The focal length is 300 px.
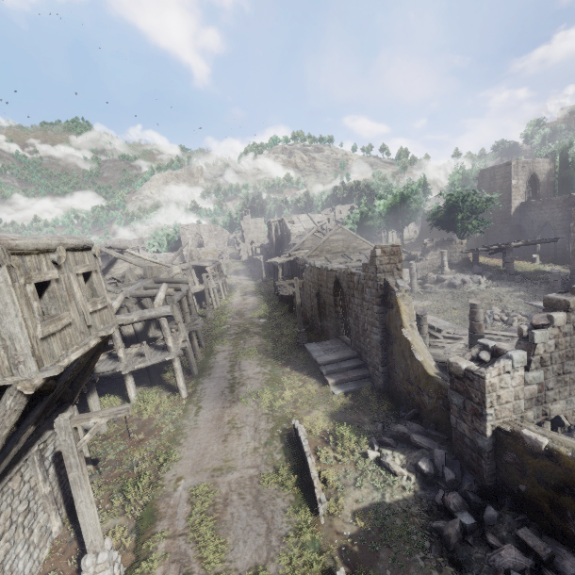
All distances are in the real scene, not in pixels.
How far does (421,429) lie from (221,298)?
36.1m

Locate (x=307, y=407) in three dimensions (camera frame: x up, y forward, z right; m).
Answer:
(-5.50, 13.88, 0.94)

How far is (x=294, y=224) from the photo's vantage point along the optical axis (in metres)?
51.1

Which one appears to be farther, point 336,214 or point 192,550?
point 336,214

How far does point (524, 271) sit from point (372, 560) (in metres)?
29.8

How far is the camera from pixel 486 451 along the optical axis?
8457mm

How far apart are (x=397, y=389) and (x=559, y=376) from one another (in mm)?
5671

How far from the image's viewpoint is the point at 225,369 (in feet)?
60.1

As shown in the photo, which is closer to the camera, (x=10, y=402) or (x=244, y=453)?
(x=10, y=402)

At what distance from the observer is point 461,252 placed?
28.9 meters

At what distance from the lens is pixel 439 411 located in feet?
34.9

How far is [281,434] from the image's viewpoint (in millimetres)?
12238

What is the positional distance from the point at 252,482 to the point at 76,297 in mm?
8001

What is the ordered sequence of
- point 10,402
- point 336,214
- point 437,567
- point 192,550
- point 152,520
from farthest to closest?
point 336,214 > point 152,520 > point 192,550 > point 437,567 > point 10,402

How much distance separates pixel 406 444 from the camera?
10.8m

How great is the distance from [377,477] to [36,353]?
10290 mm

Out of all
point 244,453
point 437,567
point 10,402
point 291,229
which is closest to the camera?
point 10,402

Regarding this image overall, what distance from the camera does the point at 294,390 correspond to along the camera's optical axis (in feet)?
50.7

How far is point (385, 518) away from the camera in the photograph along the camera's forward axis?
28.5ft

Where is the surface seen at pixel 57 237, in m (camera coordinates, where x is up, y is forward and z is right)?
(1.39, 8.29, -6.32)

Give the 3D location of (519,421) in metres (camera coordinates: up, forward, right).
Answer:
(-3.73, 8.42, 6.47)

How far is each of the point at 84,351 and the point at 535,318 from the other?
43.7 ft
